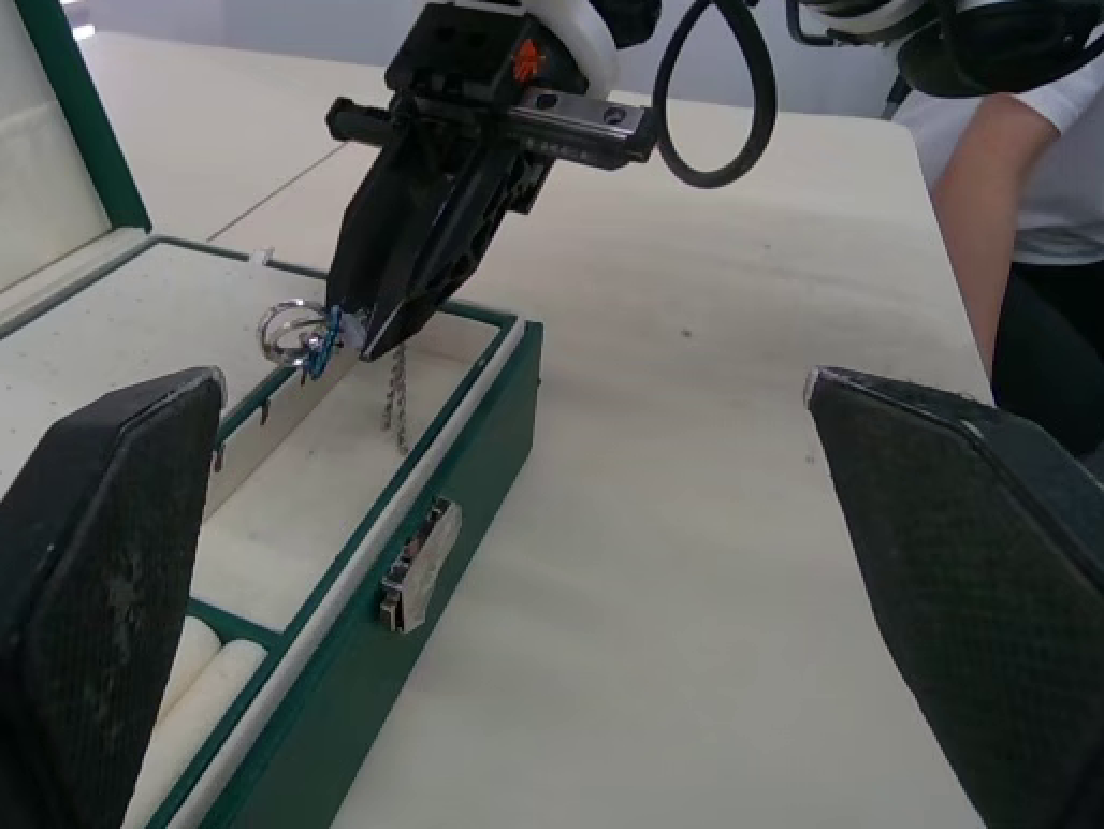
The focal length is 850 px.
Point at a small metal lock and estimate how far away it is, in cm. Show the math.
Position in the image: (411, 580)
Edge pixels: (392, 630), (444, 498)
Span in pixels = sqrt((444 - 392)^2 + (630 - 498)^2) = 142 px
Physical span ≈ 3.5 cm
Distance = focal length * physical span / span in pixels = 850 * 3.5 / 142 = 21.0 cm
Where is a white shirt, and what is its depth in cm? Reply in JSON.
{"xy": [1075, 207], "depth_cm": 82.6}
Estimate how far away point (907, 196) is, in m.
0.533
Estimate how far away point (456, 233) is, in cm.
23.3
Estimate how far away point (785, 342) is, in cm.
38.2
